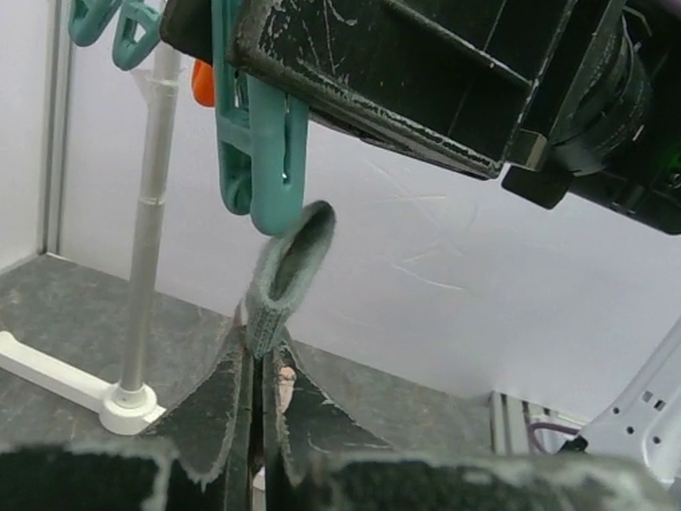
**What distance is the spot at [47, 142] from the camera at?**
The spot at [47, 142] has a depth from the camera of 83.4 cm.

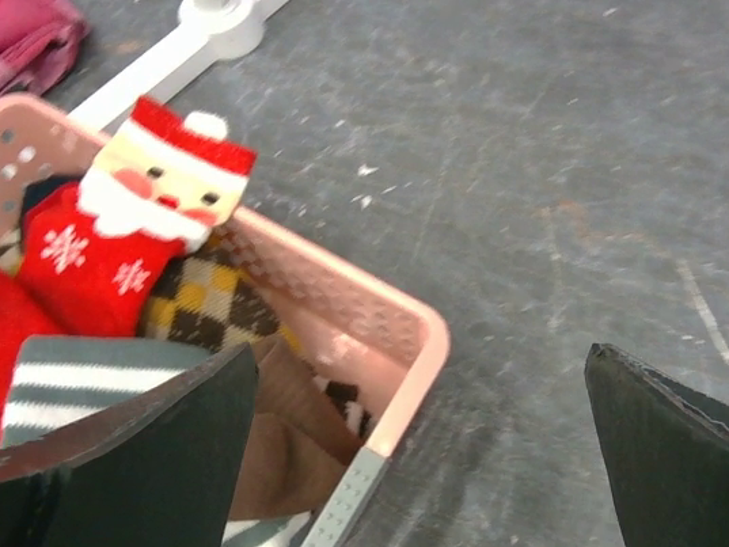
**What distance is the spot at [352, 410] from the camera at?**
The spot at [352, 410] has a depth from the camera of 30.7 cm.

